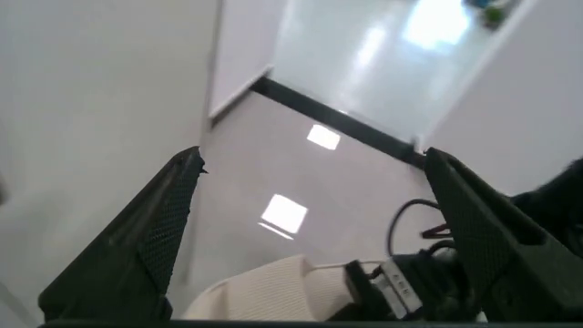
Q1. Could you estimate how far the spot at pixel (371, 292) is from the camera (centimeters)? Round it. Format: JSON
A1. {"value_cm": 27}

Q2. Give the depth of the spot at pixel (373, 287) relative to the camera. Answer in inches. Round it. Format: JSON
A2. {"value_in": 11}

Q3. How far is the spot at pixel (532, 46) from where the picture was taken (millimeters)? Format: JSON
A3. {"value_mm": 836}

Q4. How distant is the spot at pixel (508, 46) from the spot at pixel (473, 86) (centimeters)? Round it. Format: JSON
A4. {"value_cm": 14}

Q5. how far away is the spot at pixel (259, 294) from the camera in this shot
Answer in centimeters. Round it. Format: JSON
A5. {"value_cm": 28}

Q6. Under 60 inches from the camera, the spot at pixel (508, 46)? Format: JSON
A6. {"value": true}

